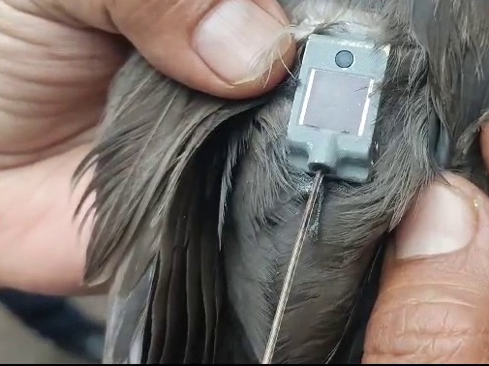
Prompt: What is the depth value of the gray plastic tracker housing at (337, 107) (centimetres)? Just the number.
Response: 20.8

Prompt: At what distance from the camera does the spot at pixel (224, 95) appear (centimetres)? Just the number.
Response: 22.0

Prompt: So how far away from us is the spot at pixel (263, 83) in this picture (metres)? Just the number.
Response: 0.216

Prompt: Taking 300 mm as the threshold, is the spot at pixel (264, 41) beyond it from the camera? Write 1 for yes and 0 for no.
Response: 0

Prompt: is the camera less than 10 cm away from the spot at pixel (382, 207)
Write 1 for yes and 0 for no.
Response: 0

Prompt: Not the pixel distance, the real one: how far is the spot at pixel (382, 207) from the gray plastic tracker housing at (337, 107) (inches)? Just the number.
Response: 0.7

